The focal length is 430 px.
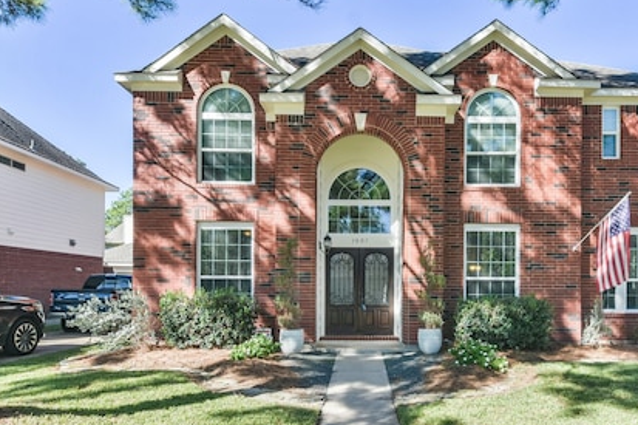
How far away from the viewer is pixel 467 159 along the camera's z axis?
10.2 metres

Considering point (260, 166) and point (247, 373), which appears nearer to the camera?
point (247, 373)

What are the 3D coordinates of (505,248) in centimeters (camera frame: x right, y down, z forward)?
(450, 86, 989)

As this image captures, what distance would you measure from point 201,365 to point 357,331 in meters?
3.87

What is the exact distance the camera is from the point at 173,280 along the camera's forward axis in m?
10.5

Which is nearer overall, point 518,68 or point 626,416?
point 626,416

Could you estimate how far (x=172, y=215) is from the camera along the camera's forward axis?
35.4 feet

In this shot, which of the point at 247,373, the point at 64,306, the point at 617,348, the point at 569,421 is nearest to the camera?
the point at 569,421

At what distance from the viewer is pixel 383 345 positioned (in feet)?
30.3

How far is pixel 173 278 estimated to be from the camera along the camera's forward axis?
10.6 meters

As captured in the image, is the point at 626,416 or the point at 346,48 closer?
the point at 626,416

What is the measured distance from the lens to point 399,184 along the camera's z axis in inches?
409

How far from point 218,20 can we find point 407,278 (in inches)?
292

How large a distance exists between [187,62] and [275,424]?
908cm

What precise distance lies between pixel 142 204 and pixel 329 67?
17.9 ft

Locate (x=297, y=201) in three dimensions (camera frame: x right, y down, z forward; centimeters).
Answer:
(-43, -20, 970)

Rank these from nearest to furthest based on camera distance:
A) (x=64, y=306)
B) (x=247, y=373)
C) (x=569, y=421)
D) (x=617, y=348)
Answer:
(x=569, y=421)
(x=247, y=373)
(x=617, y=348)
(x=64, y=306)

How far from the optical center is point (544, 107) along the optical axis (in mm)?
10147

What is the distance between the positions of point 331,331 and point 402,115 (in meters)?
5.31

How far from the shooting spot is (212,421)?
198 inches

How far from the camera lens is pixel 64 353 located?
999cm

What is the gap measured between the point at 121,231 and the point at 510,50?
49.5 m

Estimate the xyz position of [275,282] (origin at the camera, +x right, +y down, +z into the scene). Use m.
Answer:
(-0.90, 1.53, 9.39)
